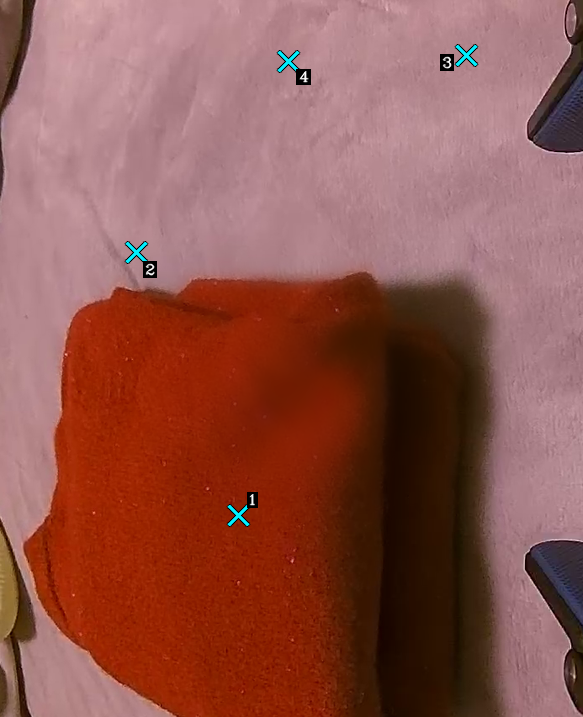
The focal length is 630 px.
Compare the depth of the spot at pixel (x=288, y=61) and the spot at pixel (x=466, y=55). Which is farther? The spot at pixel (x=288, y=61).
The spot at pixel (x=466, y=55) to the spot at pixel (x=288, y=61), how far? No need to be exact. About 0.11 m.
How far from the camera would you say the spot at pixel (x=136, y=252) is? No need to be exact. About 0.41 m.
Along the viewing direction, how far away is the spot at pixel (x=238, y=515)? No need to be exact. About 0.23 m.
